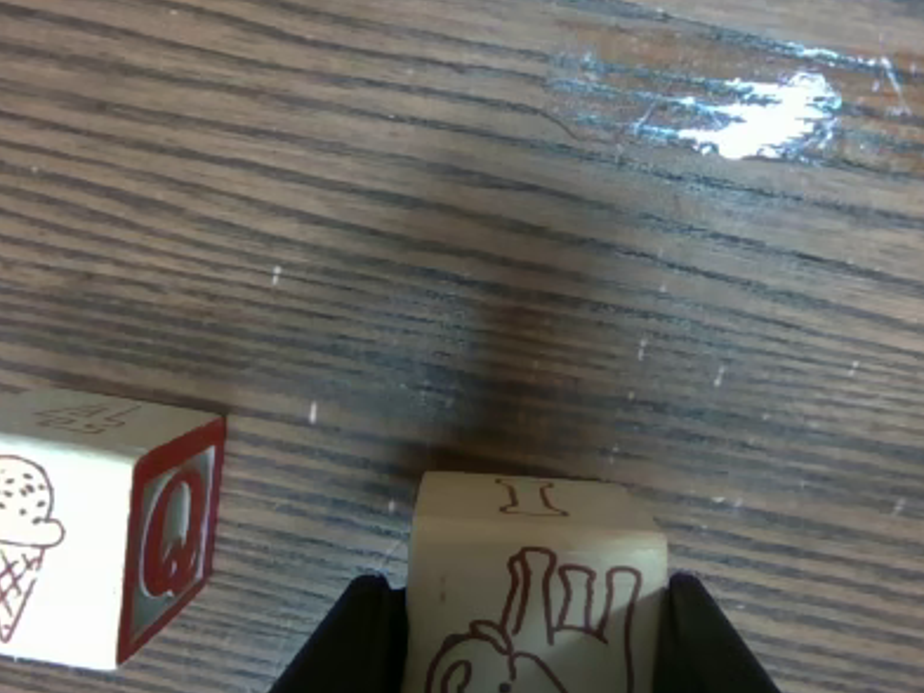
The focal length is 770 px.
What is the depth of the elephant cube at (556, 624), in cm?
8.3
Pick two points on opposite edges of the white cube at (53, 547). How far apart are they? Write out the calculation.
True size ≈ 3.8 cm
Endpoints: (41, 658), (71, 393)
Apparent size = √((71 - 41)² + (658 - 393)²) = 267 px
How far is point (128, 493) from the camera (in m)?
0.10
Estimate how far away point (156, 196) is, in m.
0.12
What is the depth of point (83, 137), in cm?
12.2
